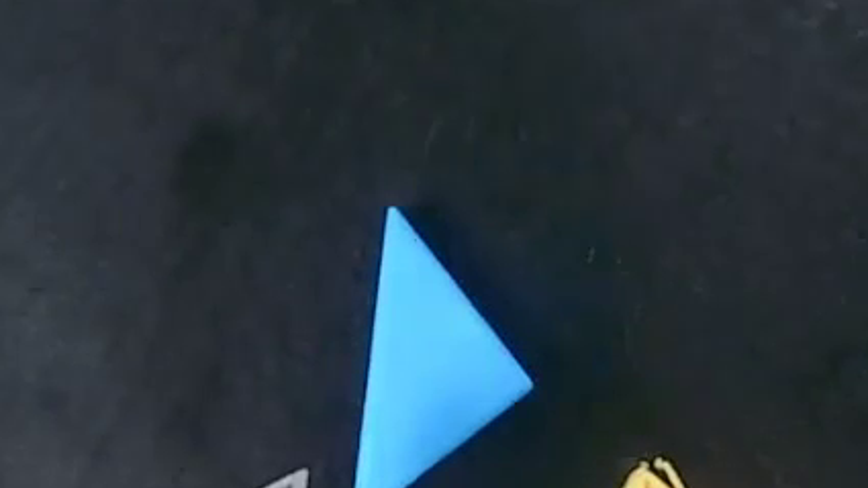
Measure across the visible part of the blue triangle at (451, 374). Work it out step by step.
Actual span ~ 2.3 cm
Opposite edges: (367, 365), (532, 383)
Span in pixels = sqrt((532 - 367)**2 + (383 - 365)**2) = 166 px
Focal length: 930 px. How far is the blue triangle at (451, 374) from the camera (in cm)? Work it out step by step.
Distance = focal length * actual span / span in pixels = 930 * 2.3 / 166 = 12.9 cm
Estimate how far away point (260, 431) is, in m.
0.137
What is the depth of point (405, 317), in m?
0.131
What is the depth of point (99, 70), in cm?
13.4
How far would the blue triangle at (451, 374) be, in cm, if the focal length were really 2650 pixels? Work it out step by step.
Distance = focal length * actual span / span in pixels = 2650 * 2.3 / 166 = 36.7 cm
